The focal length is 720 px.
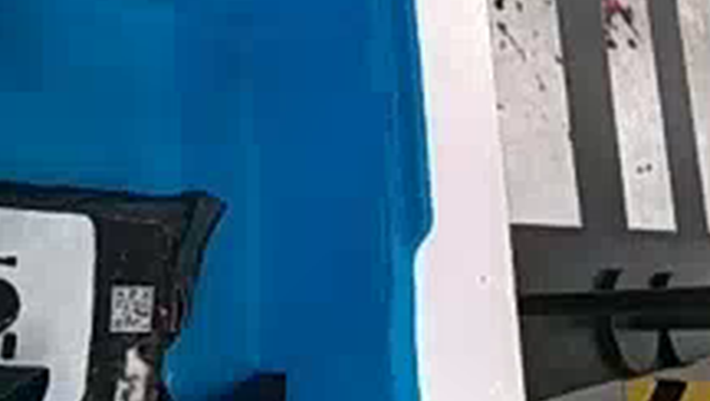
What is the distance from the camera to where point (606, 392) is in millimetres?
2126

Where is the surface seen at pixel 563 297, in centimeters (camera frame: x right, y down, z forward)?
(44.4, 20.7, 158.2)

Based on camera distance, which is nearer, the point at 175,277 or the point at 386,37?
the point at 175,277

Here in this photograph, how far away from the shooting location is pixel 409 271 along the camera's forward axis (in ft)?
0.893

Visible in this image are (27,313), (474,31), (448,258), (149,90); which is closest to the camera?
(27,313)

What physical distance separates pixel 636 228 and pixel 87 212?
245.0 cm

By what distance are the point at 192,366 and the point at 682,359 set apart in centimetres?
252.8

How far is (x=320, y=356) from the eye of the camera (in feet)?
0.911

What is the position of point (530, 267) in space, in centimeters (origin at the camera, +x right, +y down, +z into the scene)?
(45.7, 17.5, 192.7)

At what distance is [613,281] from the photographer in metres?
2.269

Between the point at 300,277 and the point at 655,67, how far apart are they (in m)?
2.808

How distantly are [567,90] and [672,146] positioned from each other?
2.628 feet

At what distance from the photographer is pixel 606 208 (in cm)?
229.9

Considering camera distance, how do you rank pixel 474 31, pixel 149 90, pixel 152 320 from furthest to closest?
pixel 474 31
pixel 149 90
pixel 152 320

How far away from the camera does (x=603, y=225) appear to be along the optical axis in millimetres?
2271

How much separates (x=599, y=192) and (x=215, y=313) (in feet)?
7.067

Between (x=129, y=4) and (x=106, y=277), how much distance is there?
11.5 centimetres

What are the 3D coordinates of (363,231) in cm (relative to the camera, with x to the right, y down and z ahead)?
(0.2, 1.2, 27.3)

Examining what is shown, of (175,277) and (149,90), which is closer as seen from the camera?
(175,277)

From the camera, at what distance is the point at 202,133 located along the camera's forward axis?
0.951 feet

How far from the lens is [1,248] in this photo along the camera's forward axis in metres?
0.193

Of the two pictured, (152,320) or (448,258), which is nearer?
(152,320)

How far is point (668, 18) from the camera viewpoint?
116.56 inches
